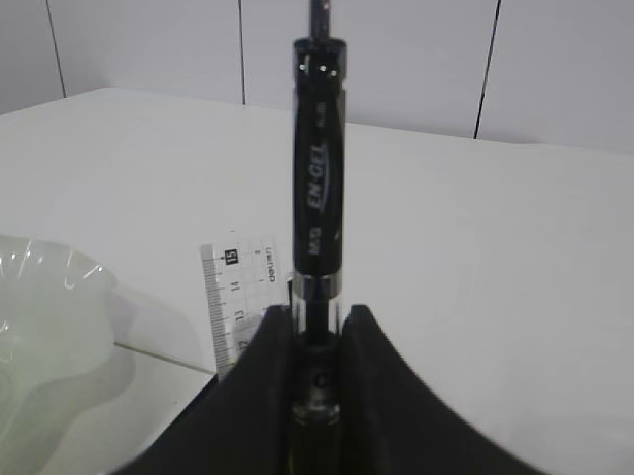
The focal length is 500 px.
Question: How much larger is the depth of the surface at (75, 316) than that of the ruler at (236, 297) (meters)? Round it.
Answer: 0.14 m

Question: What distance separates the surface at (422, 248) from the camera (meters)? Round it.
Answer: 0.46 m

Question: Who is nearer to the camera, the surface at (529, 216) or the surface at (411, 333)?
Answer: The surface at (411, 333)

